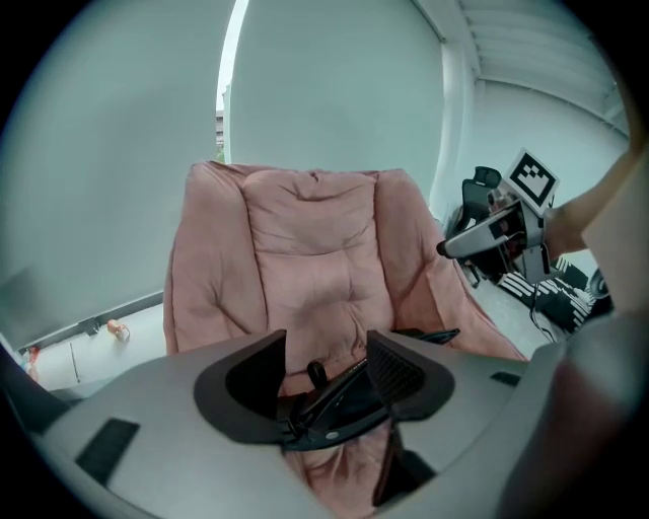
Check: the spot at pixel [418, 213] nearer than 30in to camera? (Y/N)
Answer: Y
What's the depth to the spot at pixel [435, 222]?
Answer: Depth: 15.2in.
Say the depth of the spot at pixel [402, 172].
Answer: About 17.2in from the camera.
